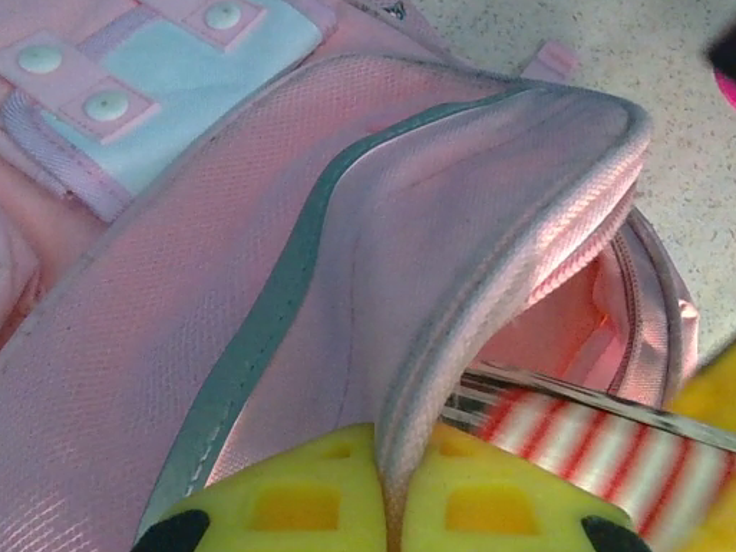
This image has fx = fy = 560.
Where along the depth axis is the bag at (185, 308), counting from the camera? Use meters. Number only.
0.161
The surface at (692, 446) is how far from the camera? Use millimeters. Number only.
107
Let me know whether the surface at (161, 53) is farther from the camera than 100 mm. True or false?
true
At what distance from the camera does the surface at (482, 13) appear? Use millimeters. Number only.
368
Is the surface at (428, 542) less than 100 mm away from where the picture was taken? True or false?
true
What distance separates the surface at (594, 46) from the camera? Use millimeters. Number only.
374
